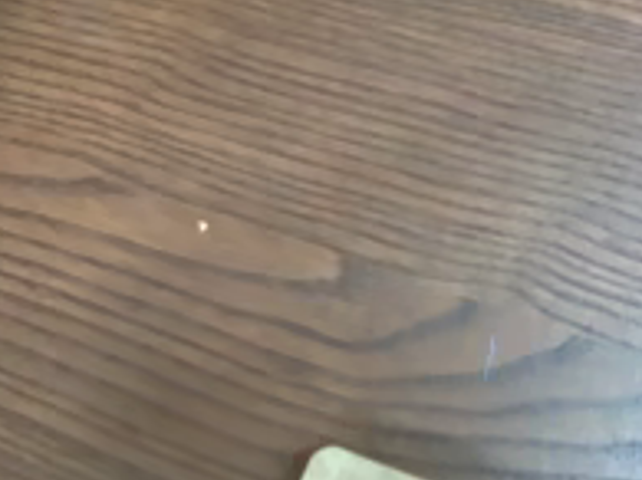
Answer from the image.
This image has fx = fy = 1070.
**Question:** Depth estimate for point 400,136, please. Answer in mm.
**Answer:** ~339mm

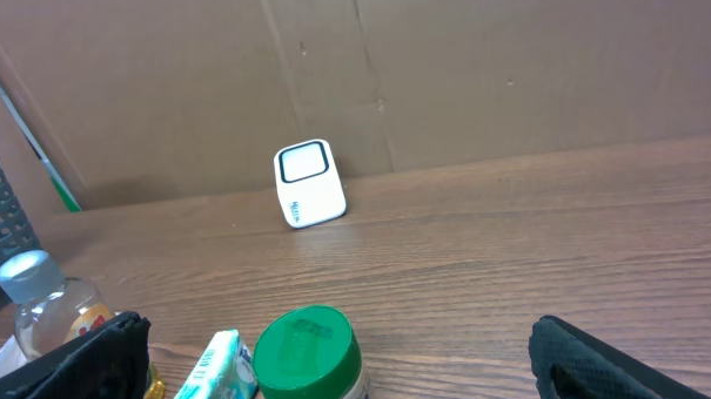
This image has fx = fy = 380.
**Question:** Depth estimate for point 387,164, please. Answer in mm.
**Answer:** ~655mm

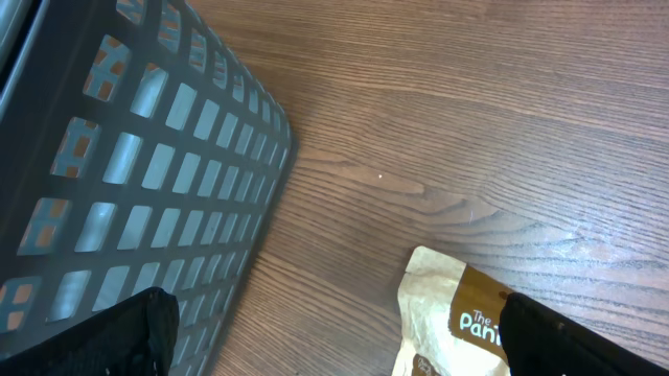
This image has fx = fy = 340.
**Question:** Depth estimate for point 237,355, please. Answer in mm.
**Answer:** ~363mm

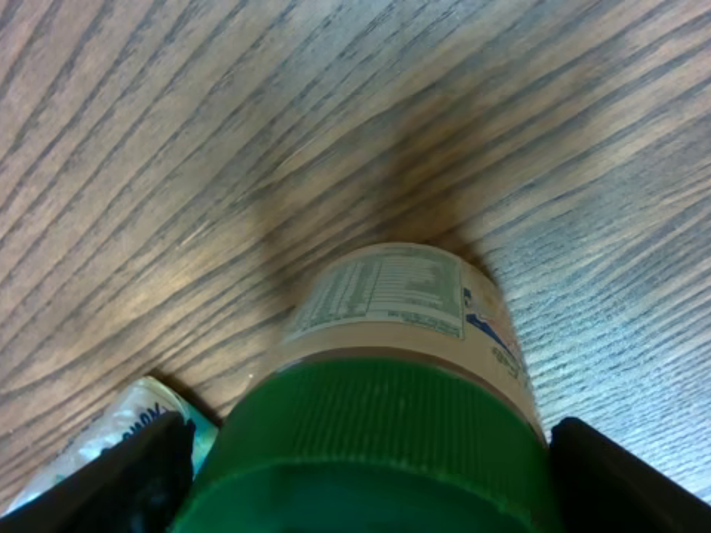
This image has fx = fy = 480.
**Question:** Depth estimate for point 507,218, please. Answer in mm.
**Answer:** ~132mm

